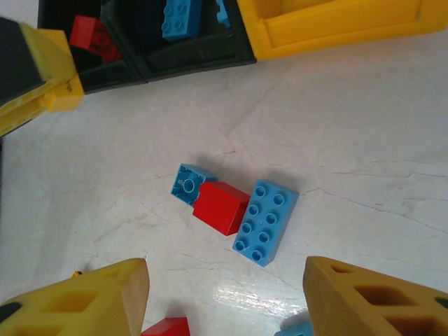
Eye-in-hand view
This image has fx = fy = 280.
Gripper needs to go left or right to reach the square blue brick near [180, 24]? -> Should be left.
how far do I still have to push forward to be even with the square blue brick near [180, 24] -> 228 millimeters or so.
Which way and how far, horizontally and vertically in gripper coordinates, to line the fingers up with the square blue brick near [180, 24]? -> The gripper should go 41 millimeters to the left and 81 millimeters up.
